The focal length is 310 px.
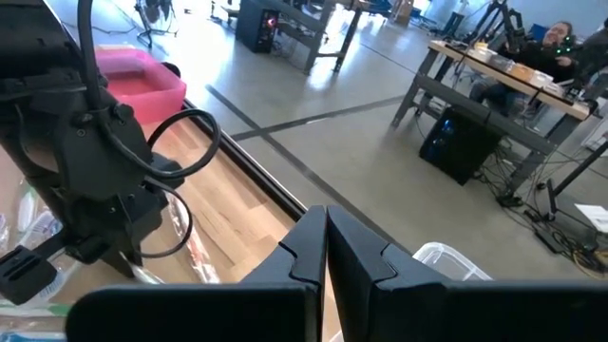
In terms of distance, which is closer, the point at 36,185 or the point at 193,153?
the point at 36,185

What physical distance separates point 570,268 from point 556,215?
60.5cm

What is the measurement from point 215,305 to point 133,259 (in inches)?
14.43

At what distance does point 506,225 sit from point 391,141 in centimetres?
111.4

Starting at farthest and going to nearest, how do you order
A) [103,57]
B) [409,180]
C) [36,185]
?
[409,180]
[103,57]
[36,185]

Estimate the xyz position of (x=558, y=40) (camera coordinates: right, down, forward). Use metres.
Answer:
(2.205, -1.103, 2.628)

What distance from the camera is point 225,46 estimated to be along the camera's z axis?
3369 mm

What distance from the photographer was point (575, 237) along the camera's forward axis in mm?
2397

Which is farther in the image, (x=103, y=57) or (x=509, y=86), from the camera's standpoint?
(x=509, y=86)

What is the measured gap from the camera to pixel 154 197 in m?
0.279

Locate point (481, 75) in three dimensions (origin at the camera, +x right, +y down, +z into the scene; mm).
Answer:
(1719, -893, 2939)

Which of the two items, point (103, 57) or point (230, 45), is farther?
point (230, 45)

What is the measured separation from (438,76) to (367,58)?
1.778 metres

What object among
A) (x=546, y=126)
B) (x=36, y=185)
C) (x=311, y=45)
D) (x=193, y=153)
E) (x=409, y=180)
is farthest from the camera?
(x=311, y=45)

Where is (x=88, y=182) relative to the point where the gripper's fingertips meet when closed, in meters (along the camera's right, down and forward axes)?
(-0.155, -0.009, 0.098)

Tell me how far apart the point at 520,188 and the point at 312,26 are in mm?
2528

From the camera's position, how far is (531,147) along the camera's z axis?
94.36 inches

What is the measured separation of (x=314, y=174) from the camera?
81.17 inches

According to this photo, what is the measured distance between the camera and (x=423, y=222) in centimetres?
203.6

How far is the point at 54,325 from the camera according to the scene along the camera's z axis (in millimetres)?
293

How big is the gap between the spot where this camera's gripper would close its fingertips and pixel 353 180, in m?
2.066

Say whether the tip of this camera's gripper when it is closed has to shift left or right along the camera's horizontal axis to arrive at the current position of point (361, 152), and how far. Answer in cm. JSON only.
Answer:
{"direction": "right", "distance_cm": 46.3}

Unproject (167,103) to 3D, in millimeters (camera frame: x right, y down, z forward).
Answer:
(-259, -126, 591)

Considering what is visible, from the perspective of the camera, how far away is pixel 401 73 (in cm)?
434.5

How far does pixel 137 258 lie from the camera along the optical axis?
1.130 feet

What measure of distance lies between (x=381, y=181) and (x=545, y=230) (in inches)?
54.73

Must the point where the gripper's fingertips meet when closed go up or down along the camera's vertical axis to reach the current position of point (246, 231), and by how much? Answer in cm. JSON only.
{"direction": "down", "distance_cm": 7.4}
